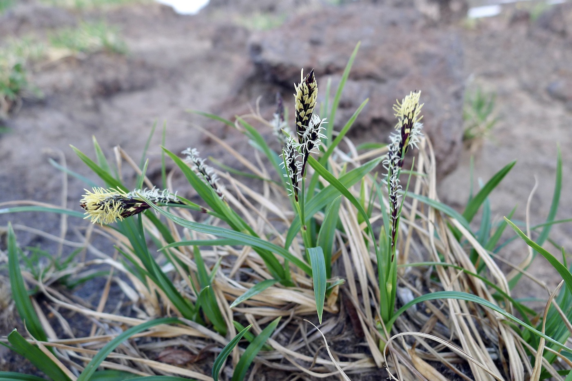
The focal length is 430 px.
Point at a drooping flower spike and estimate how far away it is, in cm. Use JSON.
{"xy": [121, 203], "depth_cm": 11.2}
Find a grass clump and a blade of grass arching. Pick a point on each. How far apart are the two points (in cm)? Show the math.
Grass clump: pixel (89, 38), depth ≈ 42.7 cm
Blade of grass arching: pixel (240, 241), depth ≈ 12.8 cm
Gap in the image plane ≈ 24.5 cm
Depth gap = 42.7 − 12.8 = 29.9 cm
Total distance = √(gap in the image plane² + depth gap²) = √(24.5² + 29.9²) = 38.7 cm
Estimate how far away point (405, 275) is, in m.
0.165
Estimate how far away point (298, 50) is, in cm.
30.3
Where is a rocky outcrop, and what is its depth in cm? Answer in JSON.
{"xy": [371, 72], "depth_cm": 28.3}
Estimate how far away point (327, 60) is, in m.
0.291
